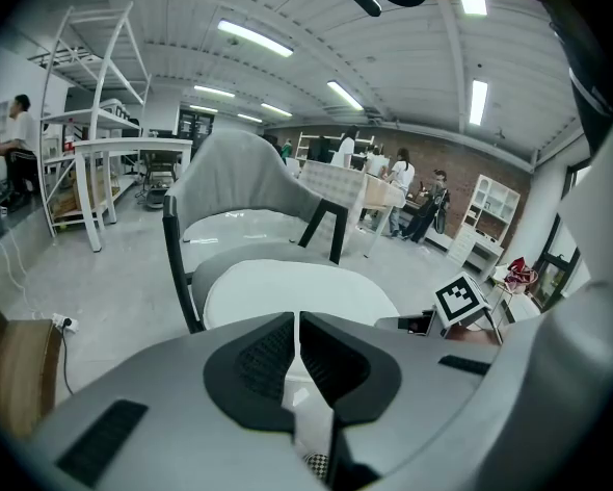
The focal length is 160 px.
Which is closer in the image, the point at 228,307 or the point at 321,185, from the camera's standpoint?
the point at 228,307

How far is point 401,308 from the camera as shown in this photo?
1164 millimetres

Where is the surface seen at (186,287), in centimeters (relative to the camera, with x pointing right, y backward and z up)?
(-19.4, -21.5, -7.2)

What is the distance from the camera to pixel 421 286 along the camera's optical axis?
1.556 metres

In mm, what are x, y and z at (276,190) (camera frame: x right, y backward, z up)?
(-111, -565, 206)

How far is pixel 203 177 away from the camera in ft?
1.197

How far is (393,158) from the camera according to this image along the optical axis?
371.9 centimetres

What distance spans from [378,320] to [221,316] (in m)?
0.296

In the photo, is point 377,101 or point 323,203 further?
point 377,101

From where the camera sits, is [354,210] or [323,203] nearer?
[323,203]

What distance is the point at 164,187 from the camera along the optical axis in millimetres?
1550

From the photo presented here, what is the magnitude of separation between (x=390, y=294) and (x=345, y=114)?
513.4cm

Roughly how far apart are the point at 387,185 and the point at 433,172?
3581mm

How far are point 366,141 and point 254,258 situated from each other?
469.9 centimetres

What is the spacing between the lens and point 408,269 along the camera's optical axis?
1.842 meters

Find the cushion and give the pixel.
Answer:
(298, 288)

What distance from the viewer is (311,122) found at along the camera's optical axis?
4.794m

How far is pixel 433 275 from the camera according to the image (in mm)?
1923
